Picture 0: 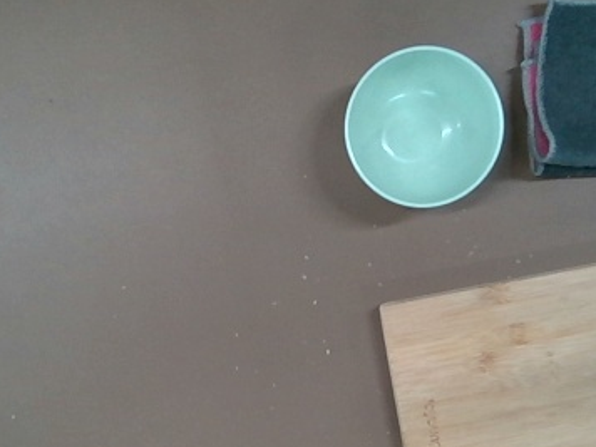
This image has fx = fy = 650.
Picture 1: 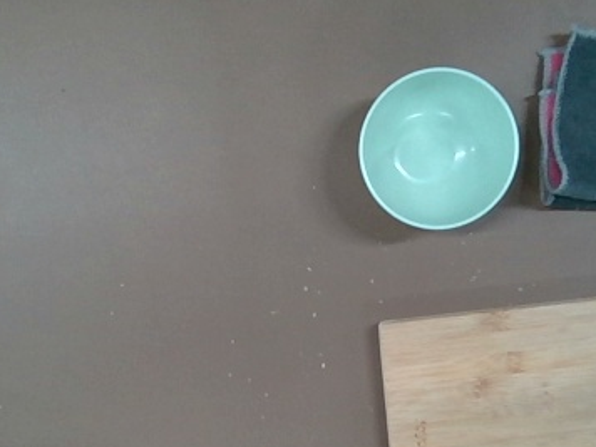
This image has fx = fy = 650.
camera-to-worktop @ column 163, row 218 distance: 21.8 inches.
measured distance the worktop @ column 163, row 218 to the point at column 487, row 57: 11.8 inches.
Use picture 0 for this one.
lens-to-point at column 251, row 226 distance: 22.0 inches.
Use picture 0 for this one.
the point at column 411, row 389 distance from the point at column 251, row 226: 7.7 inches.
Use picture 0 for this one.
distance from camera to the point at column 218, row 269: 22.1 inches.
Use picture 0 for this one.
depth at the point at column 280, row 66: 21.9 inches.
